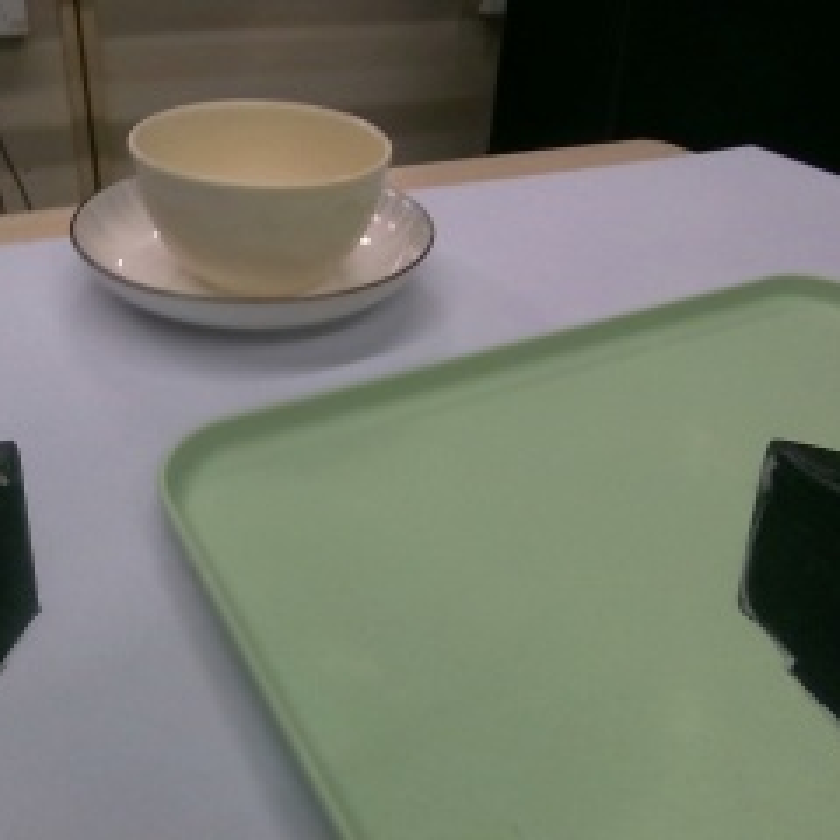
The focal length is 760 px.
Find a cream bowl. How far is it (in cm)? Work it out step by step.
Position in the image: (260, 211)
Endpoints: (141, 197), (379, 197)
Size in pixels = 379 − 141 = 238 px
Real size ≈ 10.6 cm
Distance = focal length × real size ÷ size in pixels = 760 × 10.6 ÷ 238 = 33.8 cm
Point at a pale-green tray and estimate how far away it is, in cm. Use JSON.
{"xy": [463, 523], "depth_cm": 25.5}
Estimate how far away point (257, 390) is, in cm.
32.0
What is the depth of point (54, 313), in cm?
36.3
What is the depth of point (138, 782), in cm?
18.2
